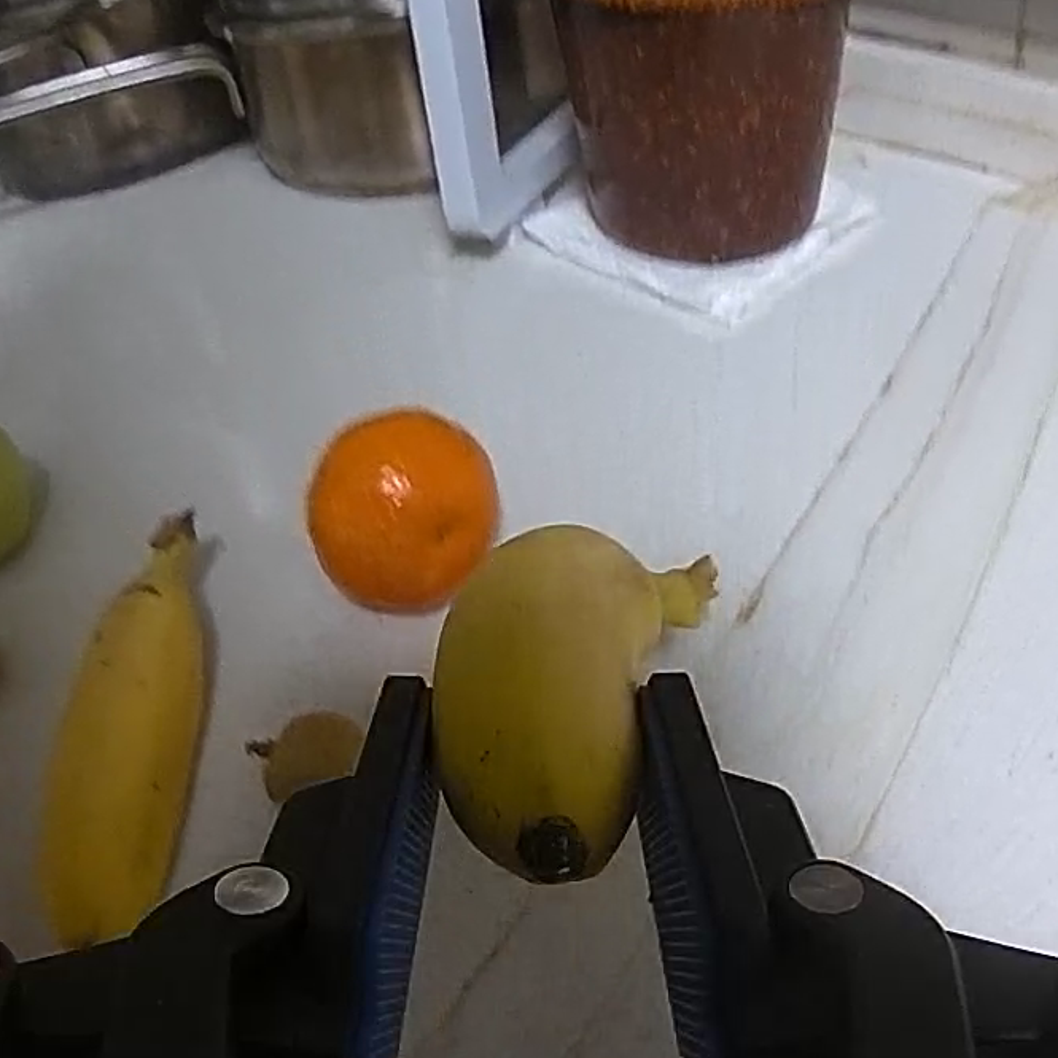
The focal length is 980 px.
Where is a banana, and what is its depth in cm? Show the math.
Pixel: (559, 618)
Edge pixels: (437, 651), (635, 724)
Span in the image = sqrt((635 - 437)^2 + (724 - 651)^2) = 211 px
Actual span: about 2.5 cm
Distance from the camera = focal length * actual span / span in the image = 980 * 2.5 / 211 = 11.6 cm
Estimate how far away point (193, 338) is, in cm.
33.6
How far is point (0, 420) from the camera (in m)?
0.313
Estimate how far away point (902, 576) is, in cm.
22.6
